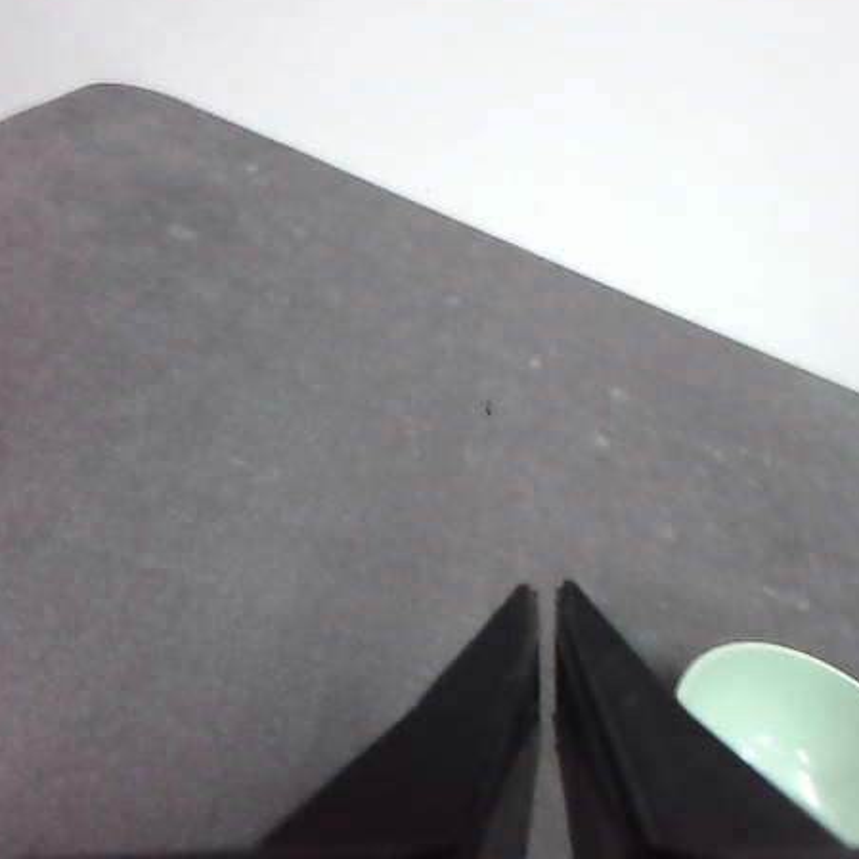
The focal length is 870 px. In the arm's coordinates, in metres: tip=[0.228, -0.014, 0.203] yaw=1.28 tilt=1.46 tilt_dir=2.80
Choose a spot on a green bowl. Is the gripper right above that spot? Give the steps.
Green bowl: pixel (831, 754)
Spot straight below the gripper: below the picture
Error right in the picture: about 0.193 m
Error up in the picture: about 0.159 m
Picture right, in the arm's axes = (cos(yaw), sin(yaw)) = (cos(1.28), sin(1.28)) = (0.287, 0.958)
Picture up, in the arm's axes = (-sin(yaw), cos(yaw)) = (-0.958, 0.287)
Move = error right * picture right + error up * picture up = 0.193 * (0.287, 0.958) + 0.159 * (-0.958, 0.287) = (-0.097, 0.231) m
Target = tip + move = (0.228, -0.014) + (-0.097, 0.231) = (0.131, 0.217) m
Distance to move = sqrt((-0.097)^2 + 0.231^2) = 0.251 m
Lined up (within 0.02 m)? 0.251 >= 0.02, so no
